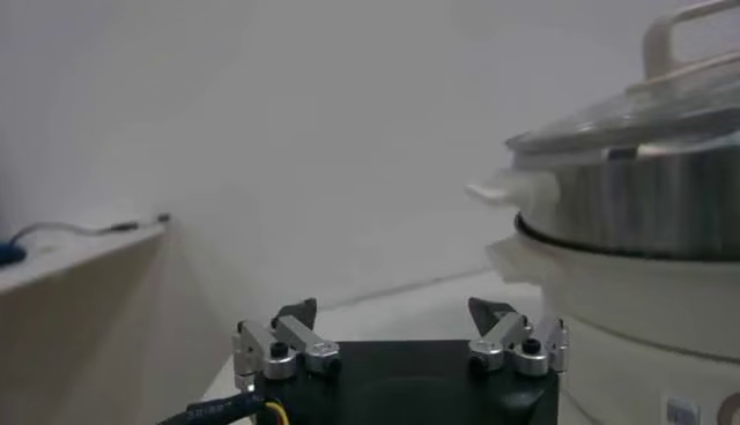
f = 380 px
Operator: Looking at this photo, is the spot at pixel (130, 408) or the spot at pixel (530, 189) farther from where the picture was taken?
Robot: the spot at pixel (130, 408)
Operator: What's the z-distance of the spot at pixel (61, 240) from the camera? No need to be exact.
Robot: about 59 centimetres
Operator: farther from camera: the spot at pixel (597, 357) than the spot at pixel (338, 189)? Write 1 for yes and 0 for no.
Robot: 0
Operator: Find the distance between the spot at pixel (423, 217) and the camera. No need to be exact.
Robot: about 65 centimetres
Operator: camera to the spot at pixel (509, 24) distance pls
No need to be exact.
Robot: about 59 centimetres
